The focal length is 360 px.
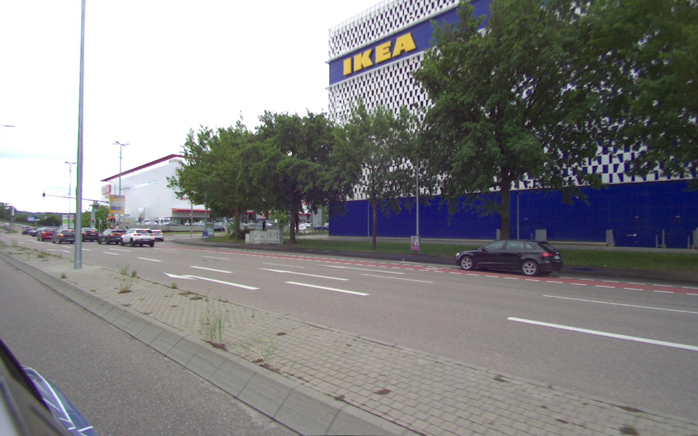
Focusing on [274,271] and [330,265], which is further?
[330,265]

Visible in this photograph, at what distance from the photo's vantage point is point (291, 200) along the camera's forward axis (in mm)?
34582

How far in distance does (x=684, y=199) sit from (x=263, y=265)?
3060 centimetres

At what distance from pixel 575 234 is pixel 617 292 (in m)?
24.7

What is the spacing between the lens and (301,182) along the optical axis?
29.2 m

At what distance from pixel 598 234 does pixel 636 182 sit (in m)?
4.76

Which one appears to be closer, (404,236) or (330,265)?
(330,265)

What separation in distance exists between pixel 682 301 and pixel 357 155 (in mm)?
19746

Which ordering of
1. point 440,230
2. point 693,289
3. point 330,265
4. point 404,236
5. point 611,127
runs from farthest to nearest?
point 404,236 > point 440,230 > point 611,127 > point 330,265 > point 693,289

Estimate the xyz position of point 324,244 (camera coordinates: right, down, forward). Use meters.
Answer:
(-1.87, 2.66, 35.47)

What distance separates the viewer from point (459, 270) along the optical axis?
16022 millimetres

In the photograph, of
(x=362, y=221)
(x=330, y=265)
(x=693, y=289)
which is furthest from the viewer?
(x=362, y=221)

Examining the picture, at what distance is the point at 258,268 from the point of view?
15.0 m

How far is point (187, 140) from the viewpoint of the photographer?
37769 millimetres

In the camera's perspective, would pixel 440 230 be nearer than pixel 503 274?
No

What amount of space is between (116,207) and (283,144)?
1402 inches

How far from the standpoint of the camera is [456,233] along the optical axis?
3850 cm

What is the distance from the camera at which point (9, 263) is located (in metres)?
14.3

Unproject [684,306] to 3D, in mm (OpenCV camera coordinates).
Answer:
(7491, 1911, 7986)

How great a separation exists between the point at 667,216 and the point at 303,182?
27.6 m

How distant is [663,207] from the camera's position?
2738cm

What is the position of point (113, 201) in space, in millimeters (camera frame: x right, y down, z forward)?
(-34250, -2190, 53961)

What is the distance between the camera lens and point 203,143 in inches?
1527
